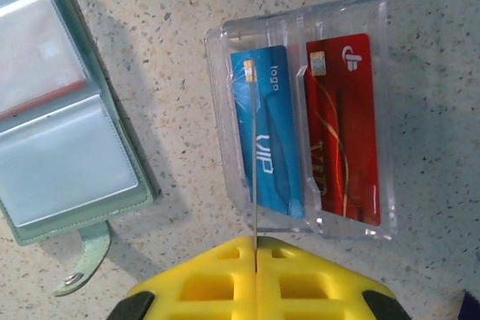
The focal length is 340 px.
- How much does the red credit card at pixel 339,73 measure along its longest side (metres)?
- Maybe 0.080 m.
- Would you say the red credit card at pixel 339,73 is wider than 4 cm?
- No
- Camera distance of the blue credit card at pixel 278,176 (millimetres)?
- Depth: 171 mm.
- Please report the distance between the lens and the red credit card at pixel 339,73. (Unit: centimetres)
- I'd say 14.2 cm.
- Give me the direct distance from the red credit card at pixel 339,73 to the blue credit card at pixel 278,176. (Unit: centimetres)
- I'd say 6.0 cm.
